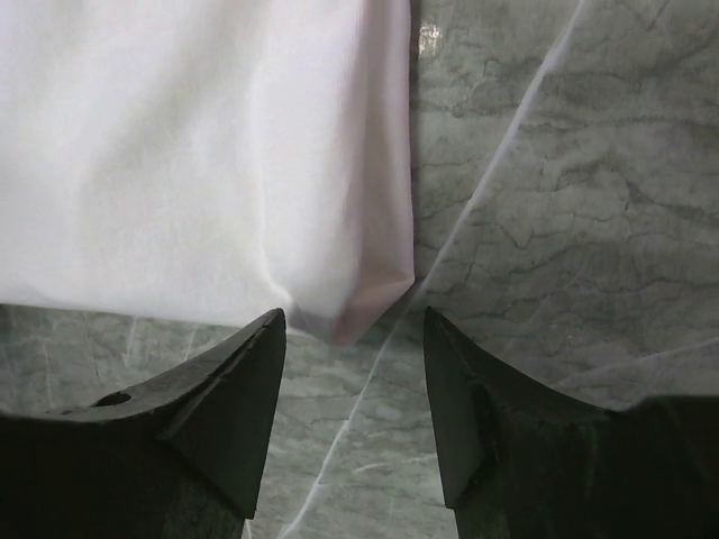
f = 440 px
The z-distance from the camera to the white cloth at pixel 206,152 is 0.135 metres.
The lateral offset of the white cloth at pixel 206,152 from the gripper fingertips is 0.045 metres left.
